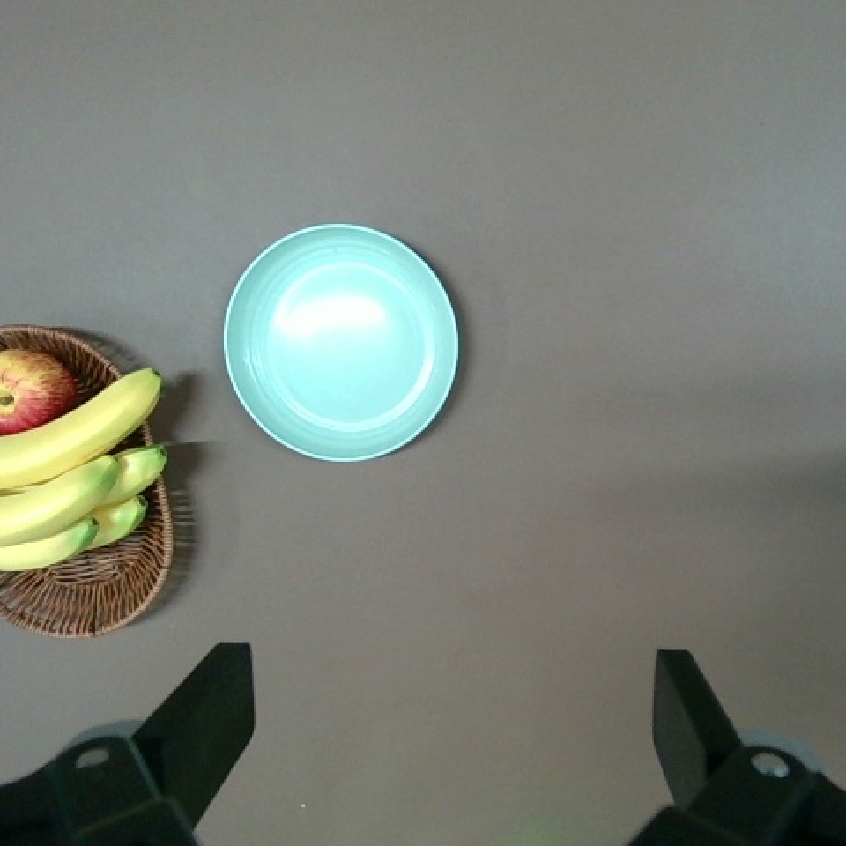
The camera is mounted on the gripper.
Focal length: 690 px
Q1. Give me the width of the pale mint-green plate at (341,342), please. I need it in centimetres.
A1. 19.8cm

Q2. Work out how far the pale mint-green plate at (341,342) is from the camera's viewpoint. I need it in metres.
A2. 0.590m

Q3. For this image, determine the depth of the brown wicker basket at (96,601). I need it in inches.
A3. 24.4in

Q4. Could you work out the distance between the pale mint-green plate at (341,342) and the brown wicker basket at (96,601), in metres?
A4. 0.329m

